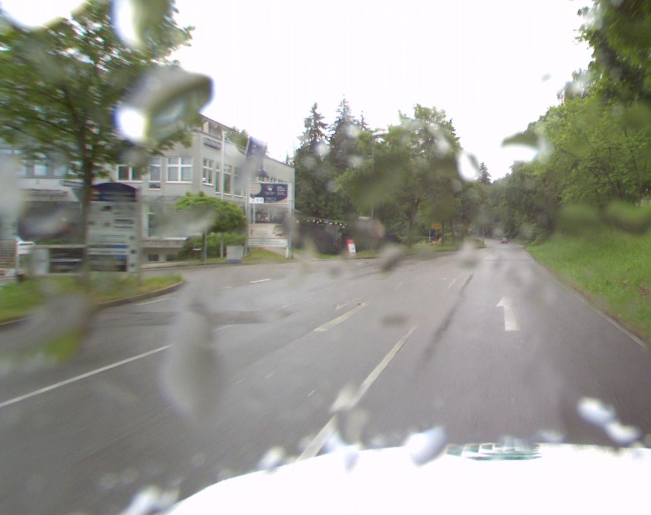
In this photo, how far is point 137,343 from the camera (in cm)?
933

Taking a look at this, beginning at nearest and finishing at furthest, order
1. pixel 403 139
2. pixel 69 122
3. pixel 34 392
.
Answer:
pixel 34 392, pixel 69 122, pixel 403 139

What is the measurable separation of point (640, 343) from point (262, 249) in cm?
3808

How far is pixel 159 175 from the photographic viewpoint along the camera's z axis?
47.0 m

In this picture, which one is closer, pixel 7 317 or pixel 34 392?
pixel 34 392

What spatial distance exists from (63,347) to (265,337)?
8.73 feet

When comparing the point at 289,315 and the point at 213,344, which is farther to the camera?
the point at 289,315

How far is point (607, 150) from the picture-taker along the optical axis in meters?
29.8

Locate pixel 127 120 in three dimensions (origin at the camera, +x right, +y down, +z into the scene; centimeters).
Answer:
(-458, -337, 1574)

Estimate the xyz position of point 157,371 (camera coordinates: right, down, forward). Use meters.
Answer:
(-1.76, 1.26, 7.31)

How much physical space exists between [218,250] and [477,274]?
81.0ft

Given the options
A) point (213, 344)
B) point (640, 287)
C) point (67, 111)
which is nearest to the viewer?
point (213, 344)

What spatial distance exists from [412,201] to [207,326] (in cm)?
4469

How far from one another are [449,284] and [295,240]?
3032cm

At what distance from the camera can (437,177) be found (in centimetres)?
4821

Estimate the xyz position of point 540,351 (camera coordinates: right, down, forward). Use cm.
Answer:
(266, 118, 670)

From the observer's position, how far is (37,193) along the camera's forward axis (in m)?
44.4

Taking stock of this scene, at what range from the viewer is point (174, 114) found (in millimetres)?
15037

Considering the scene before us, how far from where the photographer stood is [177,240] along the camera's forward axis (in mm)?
46972

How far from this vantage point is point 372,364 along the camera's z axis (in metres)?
6.79

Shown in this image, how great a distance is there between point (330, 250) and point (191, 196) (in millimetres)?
11440

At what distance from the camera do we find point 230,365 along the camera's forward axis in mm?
7310
